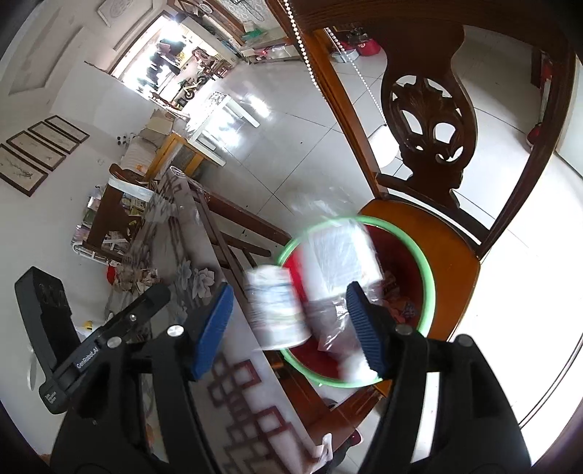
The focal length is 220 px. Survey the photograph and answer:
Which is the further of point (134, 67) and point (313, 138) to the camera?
point (134, 67)

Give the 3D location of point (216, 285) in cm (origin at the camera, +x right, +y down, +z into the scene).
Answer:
(-12.1, 9.3, 34.9)

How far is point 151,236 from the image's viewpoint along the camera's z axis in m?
0.586

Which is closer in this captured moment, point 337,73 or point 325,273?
point 325,273

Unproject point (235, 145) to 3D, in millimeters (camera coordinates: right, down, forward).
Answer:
(-541, -829, 2080)

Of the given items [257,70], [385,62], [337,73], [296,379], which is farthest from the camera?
[257,70]

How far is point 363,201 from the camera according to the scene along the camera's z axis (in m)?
1.065

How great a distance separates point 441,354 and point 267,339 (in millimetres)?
239

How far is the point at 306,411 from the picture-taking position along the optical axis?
0.840 feet

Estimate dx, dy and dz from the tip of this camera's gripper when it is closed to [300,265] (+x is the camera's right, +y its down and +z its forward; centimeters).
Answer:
(1.5, 2.1, 21.3)

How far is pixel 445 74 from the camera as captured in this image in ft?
0.558

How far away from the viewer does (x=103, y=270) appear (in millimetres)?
1053

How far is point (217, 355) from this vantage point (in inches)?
10.56

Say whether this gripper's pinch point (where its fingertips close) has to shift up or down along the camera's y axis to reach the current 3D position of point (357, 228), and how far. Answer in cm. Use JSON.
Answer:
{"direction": "up", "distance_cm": 3.7}

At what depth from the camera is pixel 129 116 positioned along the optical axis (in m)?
2.603

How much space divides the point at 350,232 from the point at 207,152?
77.29 inches

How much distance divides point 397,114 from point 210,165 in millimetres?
2255

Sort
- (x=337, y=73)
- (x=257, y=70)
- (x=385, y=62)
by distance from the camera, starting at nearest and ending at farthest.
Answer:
(x=385, y=62), (x=337, y=73), (x=257, y=70)

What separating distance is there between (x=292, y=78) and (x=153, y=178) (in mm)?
1750

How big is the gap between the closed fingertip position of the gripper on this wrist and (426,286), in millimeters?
185

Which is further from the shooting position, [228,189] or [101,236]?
[228,189]

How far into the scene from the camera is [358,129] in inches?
16.33

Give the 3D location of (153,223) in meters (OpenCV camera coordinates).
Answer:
(-0.425, -0.016, 0.609)

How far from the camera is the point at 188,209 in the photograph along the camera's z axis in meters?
0.505

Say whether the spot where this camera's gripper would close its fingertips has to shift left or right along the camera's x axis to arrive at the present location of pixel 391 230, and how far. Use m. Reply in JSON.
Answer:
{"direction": "right", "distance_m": 0.134}

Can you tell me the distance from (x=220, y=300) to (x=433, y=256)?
0.502 m

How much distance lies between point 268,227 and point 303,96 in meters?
1.353
